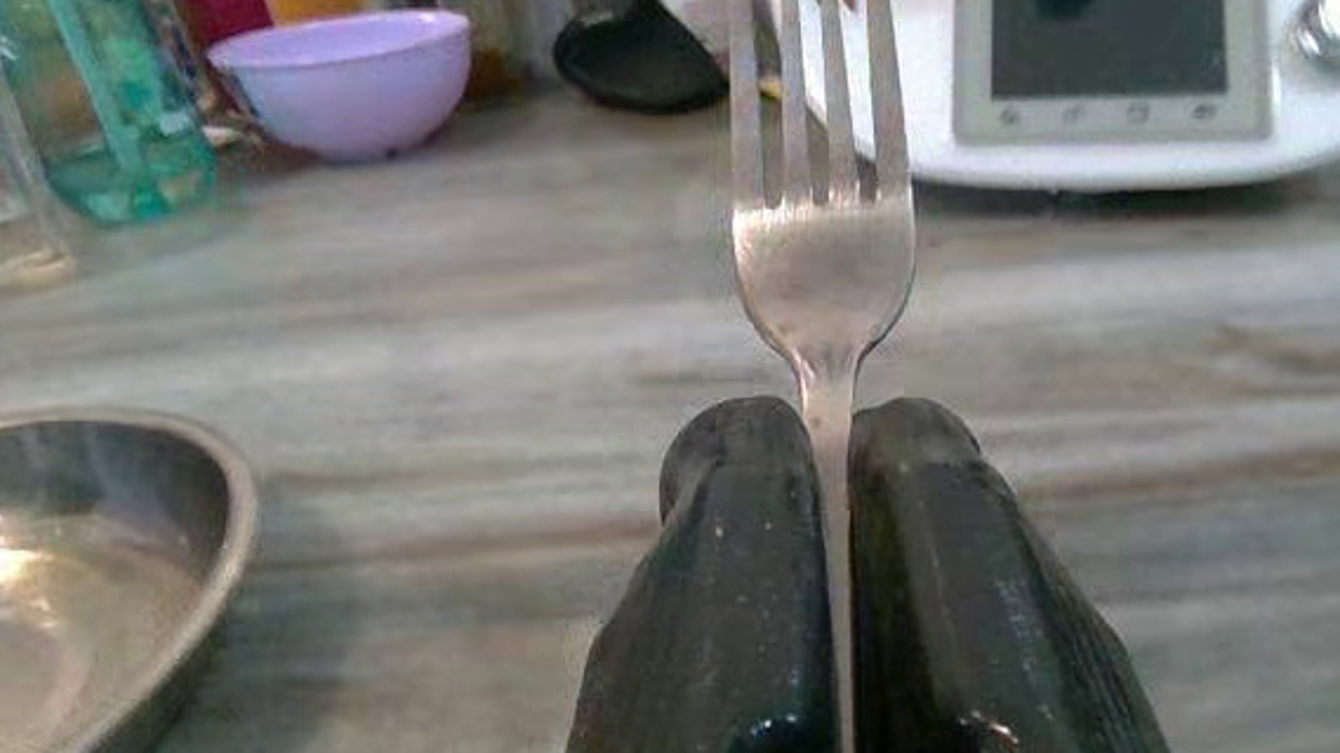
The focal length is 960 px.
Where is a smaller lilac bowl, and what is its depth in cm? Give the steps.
Position in the image: (354, 90)
Edges: (244, 105), (468, 71)
Size in pixels = sqrt((468 - 244)^2 + (105 - 71)^2) = 227 px
Physical size ≈ 11.5 cm
Distance from the camera = focal length * physical size / size in pixels = 960 * 11.5 / 227 = 48.6 cm
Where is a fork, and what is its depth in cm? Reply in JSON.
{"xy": [825, 262], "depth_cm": 12.1}
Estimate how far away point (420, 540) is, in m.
0.235
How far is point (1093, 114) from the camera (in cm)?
36.6
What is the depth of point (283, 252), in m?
0.417
